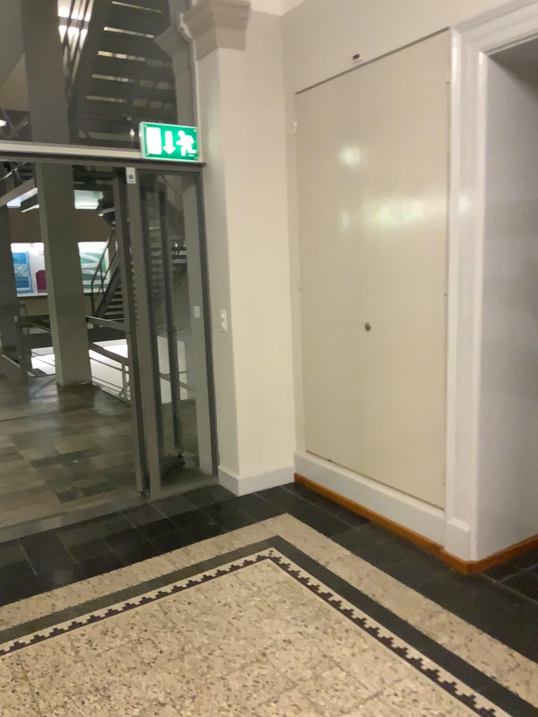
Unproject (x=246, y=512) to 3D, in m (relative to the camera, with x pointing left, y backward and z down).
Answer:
(0.13, -3.60, 0.98)

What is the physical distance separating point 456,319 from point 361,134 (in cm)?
117

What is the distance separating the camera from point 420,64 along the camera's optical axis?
2828 millimetres

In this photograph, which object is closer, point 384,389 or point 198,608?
point 198,608

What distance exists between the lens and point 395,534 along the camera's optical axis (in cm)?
322

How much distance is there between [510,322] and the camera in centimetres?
269

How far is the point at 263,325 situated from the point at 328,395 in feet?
2.02

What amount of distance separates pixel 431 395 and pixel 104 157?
7.51ft

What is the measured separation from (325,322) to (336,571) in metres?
1.47

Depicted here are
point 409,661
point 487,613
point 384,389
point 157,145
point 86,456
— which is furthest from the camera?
point 86,456

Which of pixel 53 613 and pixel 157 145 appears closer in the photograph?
pixel 53 613

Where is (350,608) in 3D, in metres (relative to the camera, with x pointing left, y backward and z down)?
(-0.36, -2.60, 1.13)

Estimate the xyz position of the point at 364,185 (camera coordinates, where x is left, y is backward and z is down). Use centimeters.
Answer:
(-52, -322, -90)

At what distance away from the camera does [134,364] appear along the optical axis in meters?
4.07

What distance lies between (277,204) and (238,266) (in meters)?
0.50

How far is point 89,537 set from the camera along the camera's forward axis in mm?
3326

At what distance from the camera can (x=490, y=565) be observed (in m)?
2.89

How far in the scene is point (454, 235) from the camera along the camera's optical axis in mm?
2689

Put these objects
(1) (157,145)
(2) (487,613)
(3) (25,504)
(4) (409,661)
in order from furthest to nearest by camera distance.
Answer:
(3) (25,504) → (1) (157,145) → (2) (487,613) → (4) (409,661)

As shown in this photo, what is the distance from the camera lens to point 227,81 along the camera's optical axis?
3576 millimetres

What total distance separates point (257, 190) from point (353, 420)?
153cm

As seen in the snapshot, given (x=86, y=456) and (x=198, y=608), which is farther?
(x=86, y=456)

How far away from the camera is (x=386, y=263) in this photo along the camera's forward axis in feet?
10.3
